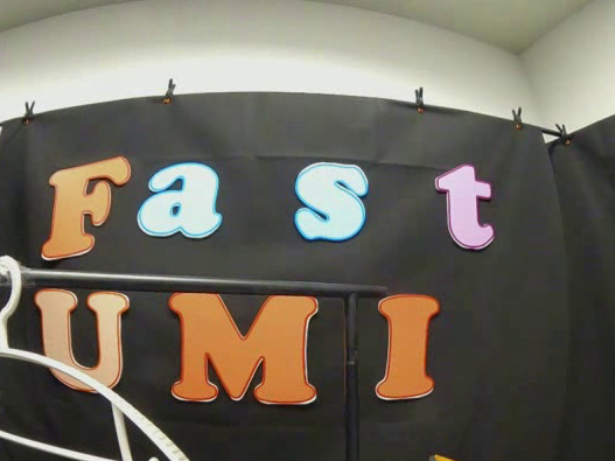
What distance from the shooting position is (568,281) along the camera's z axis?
1014 millimetres

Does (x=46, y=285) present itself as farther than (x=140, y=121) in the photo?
No

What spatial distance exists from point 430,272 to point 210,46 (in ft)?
4.795

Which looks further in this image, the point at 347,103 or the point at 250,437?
the point at 347,103

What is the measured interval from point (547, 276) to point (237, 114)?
1172 millimetres

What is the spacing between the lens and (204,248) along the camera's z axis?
1.002m

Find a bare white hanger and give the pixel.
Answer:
[43,411]

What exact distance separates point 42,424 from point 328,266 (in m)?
1.041

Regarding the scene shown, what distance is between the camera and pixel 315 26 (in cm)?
164.9

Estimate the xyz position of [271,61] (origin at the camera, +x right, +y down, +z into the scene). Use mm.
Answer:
(-168, -875, 1513)

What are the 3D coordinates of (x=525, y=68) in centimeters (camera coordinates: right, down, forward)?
(138.9, -130.3, 193.5)

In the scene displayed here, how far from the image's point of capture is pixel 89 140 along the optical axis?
1.128 m

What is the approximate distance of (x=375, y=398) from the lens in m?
0.869

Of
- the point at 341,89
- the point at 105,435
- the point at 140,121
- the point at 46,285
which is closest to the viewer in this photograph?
the point at 46,285

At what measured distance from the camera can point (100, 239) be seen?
3.260 feet

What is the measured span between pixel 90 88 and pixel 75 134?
35.9cm

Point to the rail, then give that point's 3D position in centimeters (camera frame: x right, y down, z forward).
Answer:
[102,278], at (-21.4, 4.8, 34.2)

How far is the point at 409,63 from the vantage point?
164.5 centimetres

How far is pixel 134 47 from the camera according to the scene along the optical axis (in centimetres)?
143.7
